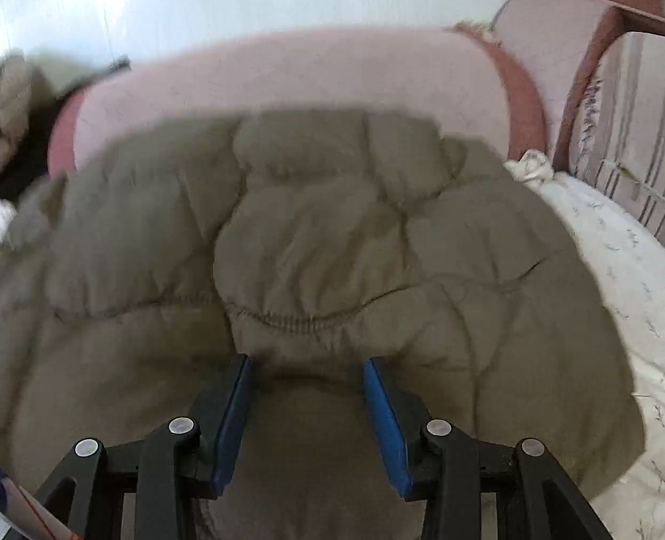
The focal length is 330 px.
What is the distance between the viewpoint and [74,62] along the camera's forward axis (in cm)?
44.4

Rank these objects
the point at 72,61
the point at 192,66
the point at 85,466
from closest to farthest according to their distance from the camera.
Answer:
1. the point at 85,466
2. the point at 192,66
3. the point at 72,61

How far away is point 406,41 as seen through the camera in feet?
1.271

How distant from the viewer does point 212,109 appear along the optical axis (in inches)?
13.82

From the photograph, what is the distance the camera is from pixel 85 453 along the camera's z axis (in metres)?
0.052

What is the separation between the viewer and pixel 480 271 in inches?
7.51

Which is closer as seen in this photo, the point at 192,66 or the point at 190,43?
the point at 192,66

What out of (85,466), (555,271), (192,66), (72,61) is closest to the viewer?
(85,466)

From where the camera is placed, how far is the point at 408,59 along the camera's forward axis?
379 mm

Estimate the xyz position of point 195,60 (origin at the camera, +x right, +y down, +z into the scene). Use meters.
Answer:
(-0.183, -0.293, 0.355)

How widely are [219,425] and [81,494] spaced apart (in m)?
0.041

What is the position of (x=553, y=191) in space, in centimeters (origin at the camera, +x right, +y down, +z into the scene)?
(32.6, -11.7, 38.9)

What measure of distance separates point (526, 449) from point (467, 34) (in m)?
0.680

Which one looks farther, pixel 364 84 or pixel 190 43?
pixel 190 43

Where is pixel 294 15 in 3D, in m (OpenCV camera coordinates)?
(-0.065, -0.513, 0.508)

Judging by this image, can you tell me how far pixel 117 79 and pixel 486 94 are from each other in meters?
0.555

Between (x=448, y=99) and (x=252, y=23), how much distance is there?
0.423m

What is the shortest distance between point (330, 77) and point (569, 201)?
14.56 inches

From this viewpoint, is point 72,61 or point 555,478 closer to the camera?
point 555,478

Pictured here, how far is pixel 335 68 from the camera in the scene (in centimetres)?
36.6

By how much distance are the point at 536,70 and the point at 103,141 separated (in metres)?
0.737

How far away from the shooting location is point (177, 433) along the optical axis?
65mm

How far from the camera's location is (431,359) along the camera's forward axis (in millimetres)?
152
